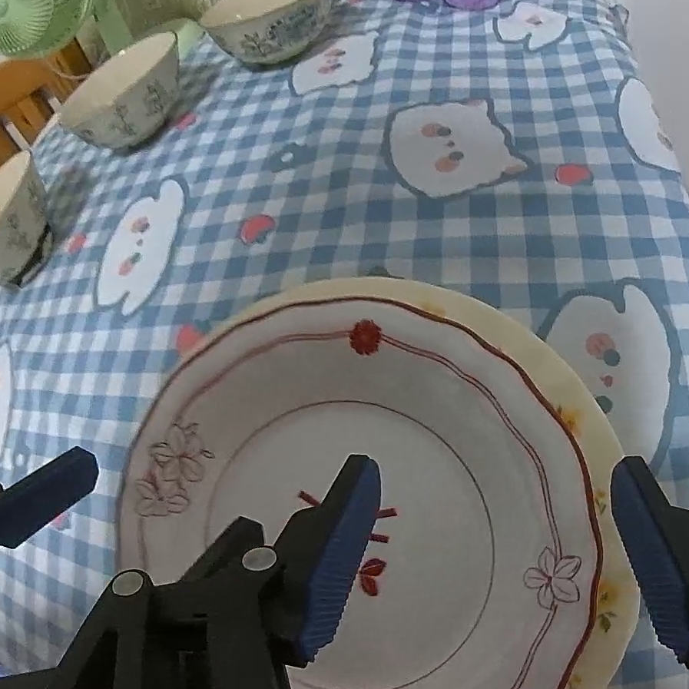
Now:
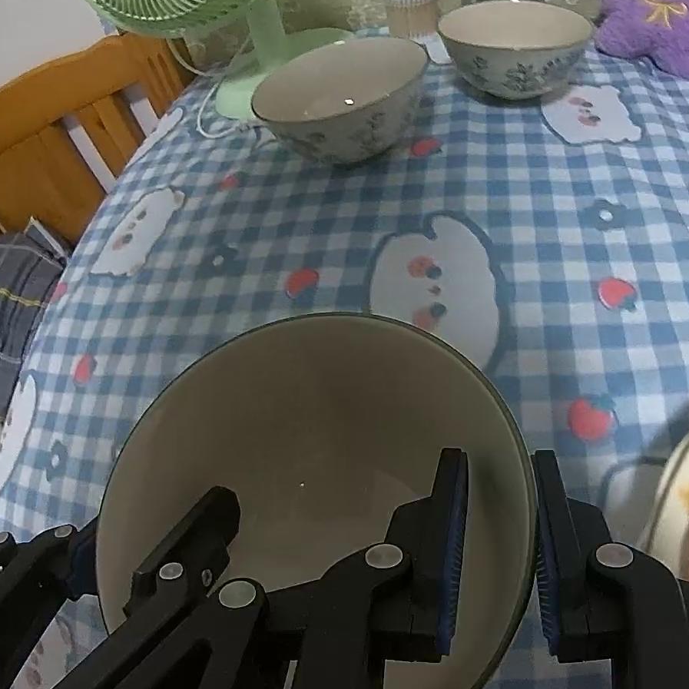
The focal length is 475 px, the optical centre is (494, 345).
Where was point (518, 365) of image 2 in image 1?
[164, 296]
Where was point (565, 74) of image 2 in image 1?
[307, 31]
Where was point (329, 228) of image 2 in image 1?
[104, 200]
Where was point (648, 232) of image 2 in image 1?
[314, 167]
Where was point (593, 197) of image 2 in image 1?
[285, 142]
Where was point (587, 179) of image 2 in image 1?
[290, 126]
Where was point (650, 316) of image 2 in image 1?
[274, 247]
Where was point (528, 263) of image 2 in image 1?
[205, 210]
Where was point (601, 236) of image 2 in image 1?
[272, 178]
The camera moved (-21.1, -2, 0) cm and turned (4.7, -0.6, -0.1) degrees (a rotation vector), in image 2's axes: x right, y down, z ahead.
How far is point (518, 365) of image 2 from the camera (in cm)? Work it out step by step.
Same point in image 1: (164, 296)
Lens distortion: too large to triangulate
Depth by eye ≈ 24.1 cm
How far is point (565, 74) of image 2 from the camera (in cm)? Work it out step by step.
Same point in image 1: (307, 31)
Lens distortion: too large to triangulate
Depth by eye ≈ 32.3 cm
